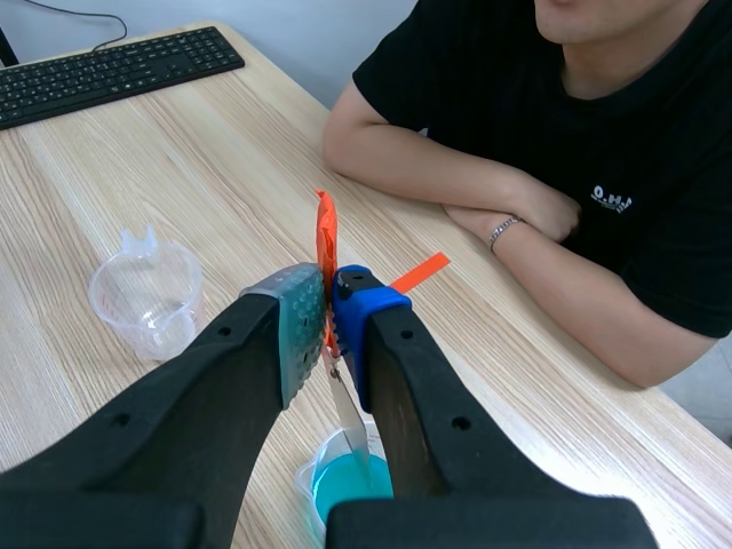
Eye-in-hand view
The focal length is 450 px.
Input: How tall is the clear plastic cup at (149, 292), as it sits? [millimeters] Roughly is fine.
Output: 88
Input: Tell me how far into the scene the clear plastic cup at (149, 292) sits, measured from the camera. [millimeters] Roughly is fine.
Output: 488
